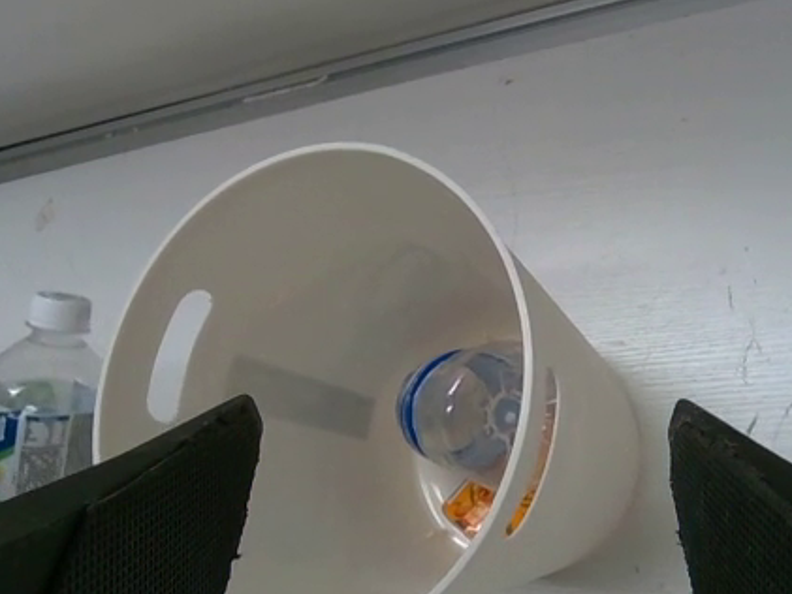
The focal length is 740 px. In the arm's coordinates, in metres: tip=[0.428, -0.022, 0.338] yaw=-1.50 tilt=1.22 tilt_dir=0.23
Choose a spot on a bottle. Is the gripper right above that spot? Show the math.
Bottle: pixel (34, 390)
Spot straight below the gripper: (697, 511)
Error right in the picture ≈ -0.316 m
Error up in the picture ≈ 0.056 m
Picture right, in the arm's axes = (cos(yaw), sin(yaw)) = (cos(-1.50), sin(-1.50)) = (0.071, -0.997)
Picture up, in the arm's axes = (-sin(yaw), cos(yaw)) = (0.997, 0.071)
Move = error right × picture right + error up × picture up = -0.316 × (0.071, -0.997) + 0.056 × (0.997, 0.071) = (0.033, 0.319) m
New position = tip + move = (0.428, -0.022) + (0.033, 0.319) = (0.461, 0.297) m
Length of the move = √(0.033² + 0.319²) = 0.321 m
Lined up (within 0.02 m)? 0.321 ≥ 0.02, so no
